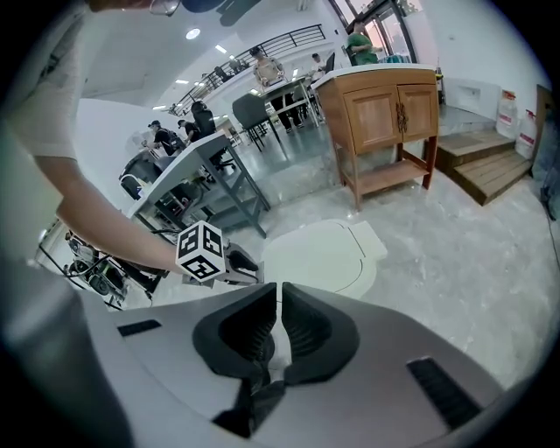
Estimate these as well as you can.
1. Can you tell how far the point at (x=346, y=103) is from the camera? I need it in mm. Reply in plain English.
From the viewpoint of this photo, the point at (x=346, y=103) is 403 millimeters away.
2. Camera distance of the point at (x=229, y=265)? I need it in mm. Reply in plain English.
The depth of the point at (x=229, y=265) is 275 millimeters.
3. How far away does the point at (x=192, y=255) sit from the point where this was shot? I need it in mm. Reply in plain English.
In this image, the depth of the point at (x=192, y=255) is roughly 190 millimeters.
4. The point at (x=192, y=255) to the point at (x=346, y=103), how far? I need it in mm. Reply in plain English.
Taking depth into account, the point at (x=192, y=255) and the point at (x=346, y=103) are 702 millimeters apart.
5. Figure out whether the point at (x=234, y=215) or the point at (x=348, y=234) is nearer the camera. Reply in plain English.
For the point at (x=348, y=234) versus the point at (x=234, y=215), closer to the camera is the point at (x=348, y=234).
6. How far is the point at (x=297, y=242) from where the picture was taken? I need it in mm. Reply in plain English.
The range from the camera to the point at (x=297, y=242) is 358 millimeters.
